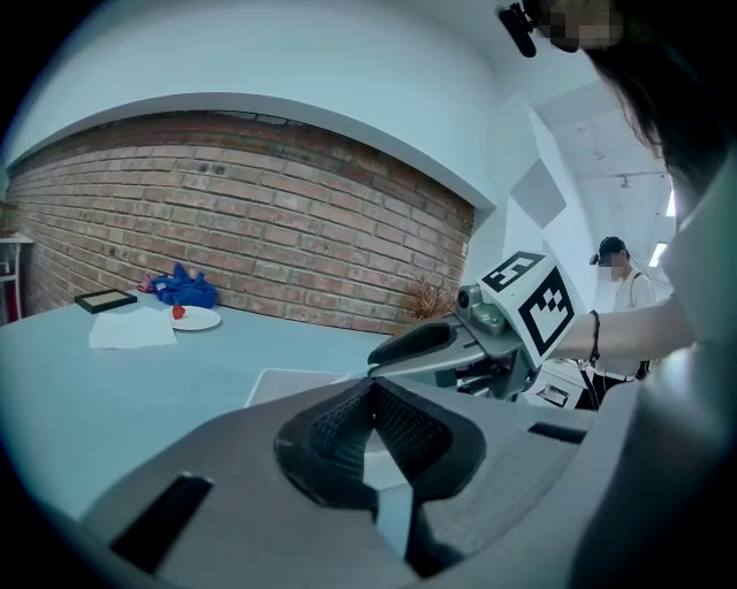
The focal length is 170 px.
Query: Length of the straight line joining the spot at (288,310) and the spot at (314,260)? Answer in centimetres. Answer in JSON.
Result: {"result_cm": 18.7}
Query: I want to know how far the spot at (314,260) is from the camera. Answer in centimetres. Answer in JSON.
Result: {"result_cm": 55.2}
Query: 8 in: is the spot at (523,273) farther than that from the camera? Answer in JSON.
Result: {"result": false}
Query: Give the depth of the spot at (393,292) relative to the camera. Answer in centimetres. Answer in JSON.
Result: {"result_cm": 66.3}
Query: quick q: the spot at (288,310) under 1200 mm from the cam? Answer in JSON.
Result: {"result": true}
